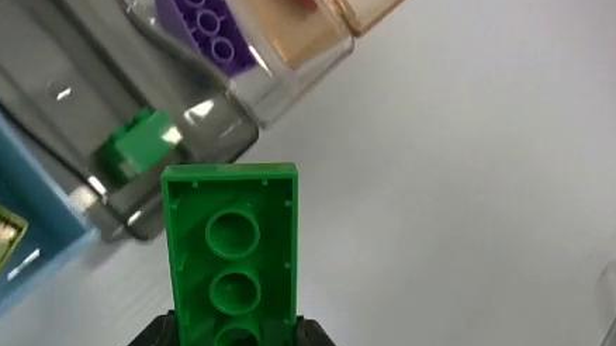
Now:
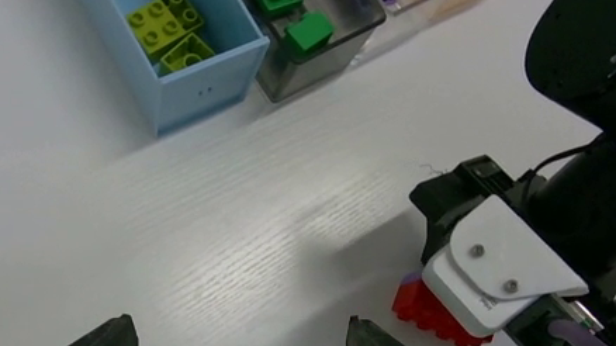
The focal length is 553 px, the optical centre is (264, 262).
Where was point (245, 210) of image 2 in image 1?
out of view
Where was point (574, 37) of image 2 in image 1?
moved
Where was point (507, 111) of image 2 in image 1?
[392, 181]
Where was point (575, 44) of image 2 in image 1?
moved
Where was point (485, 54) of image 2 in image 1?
[364, 108]
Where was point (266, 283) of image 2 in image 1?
out of view
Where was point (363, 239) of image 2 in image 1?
out of view
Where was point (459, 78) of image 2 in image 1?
[338, 148]
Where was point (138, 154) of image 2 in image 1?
out of view
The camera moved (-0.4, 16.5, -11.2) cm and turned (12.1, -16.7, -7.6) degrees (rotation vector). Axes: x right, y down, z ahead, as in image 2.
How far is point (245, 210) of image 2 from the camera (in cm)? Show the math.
Match in image 1: out of view, so can't triangulate
Depth: about 38.3 cm
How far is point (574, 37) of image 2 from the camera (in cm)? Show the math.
Match in image 1: it moved, so can't triangulate
Depth: about 21.6 cm
